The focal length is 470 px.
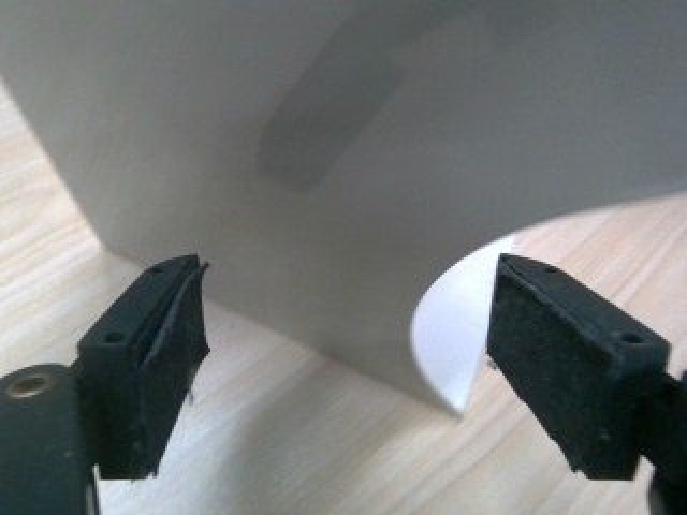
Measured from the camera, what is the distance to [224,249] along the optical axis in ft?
0.43

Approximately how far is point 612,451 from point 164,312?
73 millimetres

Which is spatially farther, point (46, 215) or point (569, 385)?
point (46, 215)

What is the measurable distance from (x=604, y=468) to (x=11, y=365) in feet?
0.53

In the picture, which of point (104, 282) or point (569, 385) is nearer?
point (569, 385)

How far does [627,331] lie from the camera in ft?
0.24

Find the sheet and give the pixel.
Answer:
[329,162]

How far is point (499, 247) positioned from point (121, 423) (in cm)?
15.8

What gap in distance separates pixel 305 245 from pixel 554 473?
0.10m

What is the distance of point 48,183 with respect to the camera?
17.9cm

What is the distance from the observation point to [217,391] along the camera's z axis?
0.15m

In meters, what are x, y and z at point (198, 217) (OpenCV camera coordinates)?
(-0.039, -0.011, 0.122)

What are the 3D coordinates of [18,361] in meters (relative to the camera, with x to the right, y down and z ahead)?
(-0.106, 0.034, 0.142)

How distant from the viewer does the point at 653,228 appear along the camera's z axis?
0.669ft

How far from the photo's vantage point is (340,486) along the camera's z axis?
5.36 inches

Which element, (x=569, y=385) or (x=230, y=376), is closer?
(x=569, y=385)

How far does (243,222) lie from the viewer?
0.379ft

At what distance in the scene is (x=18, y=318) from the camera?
0.488ft
